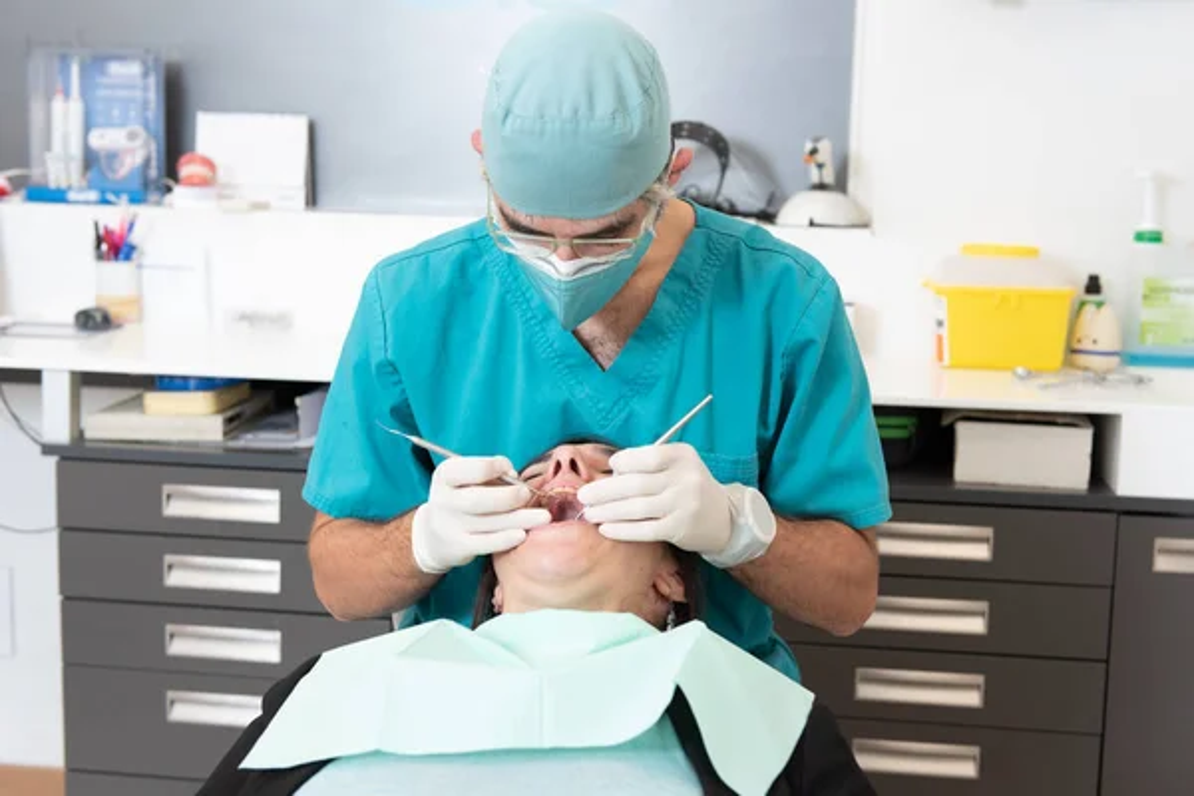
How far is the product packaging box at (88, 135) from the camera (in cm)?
268.9
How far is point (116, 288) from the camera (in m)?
2.65
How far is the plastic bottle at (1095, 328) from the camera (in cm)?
246.3
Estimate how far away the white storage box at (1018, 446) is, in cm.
216.2
